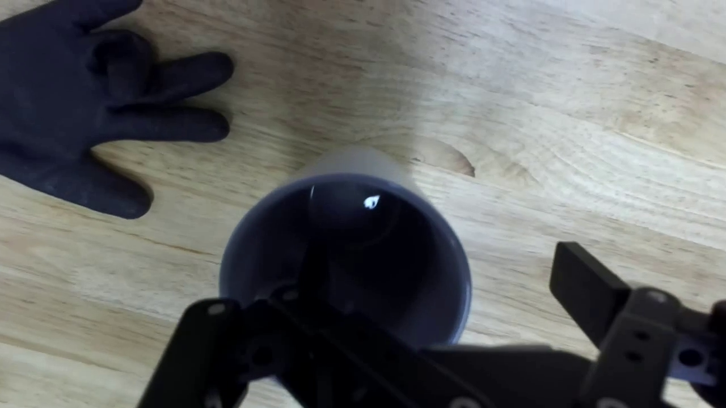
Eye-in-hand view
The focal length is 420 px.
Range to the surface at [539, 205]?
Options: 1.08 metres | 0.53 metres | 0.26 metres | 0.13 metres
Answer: 0.26 metres
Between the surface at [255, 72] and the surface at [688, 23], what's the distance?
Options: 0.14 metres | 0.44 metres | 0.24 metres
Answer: 0.24 metres
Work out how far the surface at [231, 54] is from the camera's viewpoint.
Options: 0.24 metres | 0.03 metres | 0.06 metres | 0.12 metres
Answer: 0.24 metres
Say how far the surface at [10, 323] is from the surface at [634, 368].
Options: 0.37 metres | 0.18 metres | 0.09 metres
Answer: 0.37 metres
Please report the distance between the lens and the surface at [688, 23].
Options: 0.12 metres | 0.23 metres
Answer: 0.23 metres
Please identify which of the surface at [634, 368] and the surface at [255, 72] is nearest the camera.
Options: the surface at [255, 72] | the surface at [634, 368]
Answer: the surface at [634, 368]
